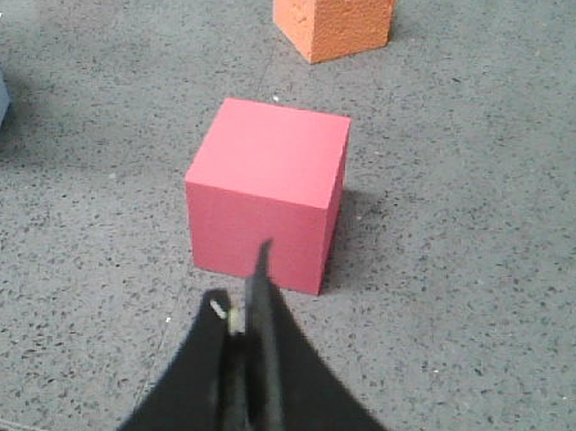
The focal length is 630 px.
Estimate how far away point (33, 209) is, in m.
0.338
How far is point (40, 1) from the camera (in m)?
0.503
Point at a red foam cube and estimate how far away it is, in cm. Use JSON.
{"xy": [264, 177], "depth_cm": 26.6}
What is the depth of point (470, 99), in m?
0.397
